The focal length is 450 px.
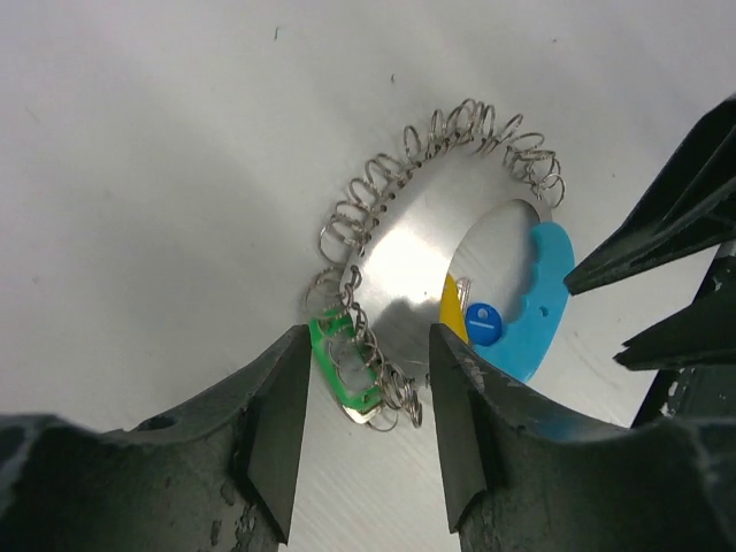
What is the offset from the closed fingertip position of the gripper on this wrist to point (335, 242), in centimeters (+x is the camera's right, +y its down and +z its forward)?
(-1.7, -3.5, 7.3)

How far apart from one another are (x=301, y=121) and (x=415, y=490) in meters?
0.19

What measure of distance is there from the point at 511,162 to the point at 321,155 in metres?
0.12

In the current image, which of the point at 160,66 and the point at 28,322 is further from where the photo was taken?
the point at 160,66

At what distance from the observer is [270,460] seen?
9.1cm

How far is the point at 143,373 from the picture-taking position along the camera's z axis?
176 millimetres

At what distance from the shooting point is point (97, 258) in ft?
0.59

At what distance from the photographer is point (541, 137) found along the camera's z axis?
0.978ft

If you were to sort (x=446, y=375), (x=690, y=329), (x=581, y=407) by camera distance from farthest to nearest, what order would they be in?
(x=581, y=407)
(x=690, y=329)
(x=446, y=375)

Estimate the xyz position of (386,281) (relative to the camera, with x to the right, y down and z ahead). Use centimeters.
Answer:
(0.6, 0.3, 22.5)

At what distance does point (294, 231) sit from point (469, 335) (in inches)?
4.04

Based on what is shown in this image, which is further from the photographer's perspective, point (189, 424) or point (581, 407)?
point (581, 407)

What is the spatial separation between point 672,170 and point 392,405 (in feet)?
0.48

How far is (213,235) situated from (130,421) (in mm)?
82

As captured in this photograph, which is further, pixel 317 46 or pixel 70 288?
pixel 317 46

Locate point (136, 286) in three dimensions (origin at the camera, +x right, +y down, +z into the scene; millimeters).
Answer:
(-98, 5, 183)

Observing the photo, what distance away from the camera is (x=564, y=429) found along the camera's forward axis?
0.217ft

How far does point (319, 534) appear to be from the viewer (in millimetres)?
187

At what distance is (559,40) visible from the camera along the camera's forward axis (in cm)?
33.1

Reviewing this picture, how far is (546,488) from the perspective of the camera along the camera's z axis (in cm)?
5.1

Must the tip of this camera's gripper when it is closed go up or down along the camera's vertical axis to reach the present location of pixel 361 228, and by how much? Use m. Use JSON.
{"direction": "up", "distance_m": 0.043}

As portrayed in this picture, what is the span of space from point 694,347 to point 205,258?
7.33 inches

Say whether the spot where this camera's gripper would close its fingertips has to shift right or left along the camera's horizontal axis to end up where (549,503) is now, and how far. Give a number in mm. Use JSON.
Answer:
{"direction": "right", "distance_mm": 24}

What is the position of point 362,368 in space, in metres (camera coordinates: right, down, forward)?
(-0.006, 0.043, 0.208)

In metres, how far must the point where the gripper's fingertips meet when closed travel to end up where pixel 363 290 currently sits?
0.07

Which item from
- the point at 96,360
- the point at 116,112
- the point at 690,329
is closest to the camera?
the point at 690,329

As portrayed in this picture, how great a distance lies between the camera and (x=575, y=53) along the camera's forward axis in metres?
0.34
